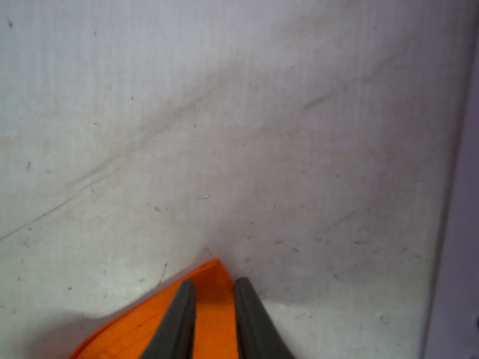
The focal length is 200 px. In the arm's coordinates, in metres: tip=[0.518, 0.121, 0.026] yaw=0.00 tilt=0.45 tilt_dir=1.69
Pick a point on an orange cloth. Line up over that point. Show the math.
Orange cloth: pixel (121, 339)
Spot straight below the gripper: (215, 288)
Gap right in the image ≈ -0.047 m
Gap up in the image ≈ -0.027 m
Image right, in the arm's axes = (cos(yaw), sin(yaw)) = (cos(0.00), sin(0.00)) = (1.000, 0.000)
Image up, in the arm's axes = (-sin(yaw), cos(yaw)) = (0.000, 1.000)
Move = gap right × image right + gap up × image up = -0.047 × (1.000, 0.000) + (-0.027) × (0.000, 1.000) = (-0.047, -0.027) m
New position = tip + move = (0.518, 0.121) + (-0.047, -0.027) = (0.471, 0.094) m
Distance to move = √((-0.047)² + (-0.027)²) = 0.054 m
Lined up before the move (within 0.02 m)? 0.054 ≥ 0.02, so no
